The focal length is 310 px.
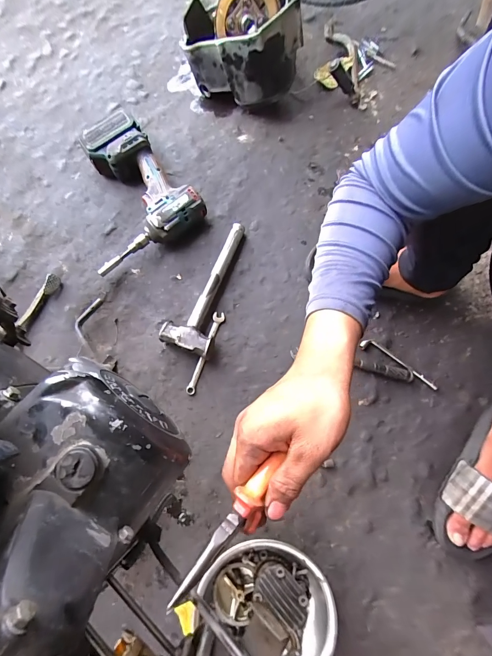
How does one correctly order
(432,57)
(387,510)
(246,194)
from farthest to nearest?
1. (432,57)
2. (246,194)
3. (387,510)

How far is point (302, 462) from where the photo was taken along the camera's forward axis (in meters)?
0.222

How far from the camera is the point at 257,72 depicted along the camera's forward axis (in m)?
0.594

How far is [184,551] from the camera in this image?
49.4cm

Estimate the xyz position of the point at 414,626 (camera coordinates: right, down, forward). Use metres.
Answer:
(0.271, 0.488, 0.516)

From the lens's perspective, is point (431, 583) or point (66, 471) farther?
point (431, 583)

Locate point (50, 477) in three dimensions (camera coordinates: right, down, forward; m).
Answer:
(-0.118, 0.090, 0.174)

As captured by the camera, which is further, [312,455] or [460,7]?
[460,7]

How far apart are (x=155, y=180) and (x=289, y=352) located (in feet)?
1.337

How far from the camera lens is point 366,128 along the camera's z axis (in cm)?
69.3

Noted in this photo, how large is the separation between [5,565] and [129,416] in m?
0.093

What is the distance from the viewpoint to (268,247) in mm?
616

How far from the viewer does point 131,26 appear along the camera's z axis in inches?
28.33

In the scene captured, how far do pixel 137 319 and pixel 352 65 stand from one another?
28.85 inches

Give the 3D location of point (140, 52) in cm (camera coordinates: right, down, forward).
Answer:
(-24.5, -63.2, 70.0)

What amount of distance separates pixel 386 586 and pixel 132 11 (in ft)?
4.275

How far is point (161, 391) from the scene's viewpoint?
544 millimetres

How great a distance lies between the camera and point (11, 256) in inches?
22.14

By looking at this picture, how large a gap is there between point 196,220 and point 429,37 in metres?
0.750

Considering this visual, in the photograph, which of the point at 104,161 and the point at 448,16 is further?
the point at 448,16

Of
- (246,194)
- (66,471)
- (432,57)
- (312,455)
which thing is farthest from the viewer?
(432,57)

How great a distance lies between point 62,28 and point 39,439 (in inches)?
38.60

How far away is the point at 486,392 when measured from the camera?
0.595 meters
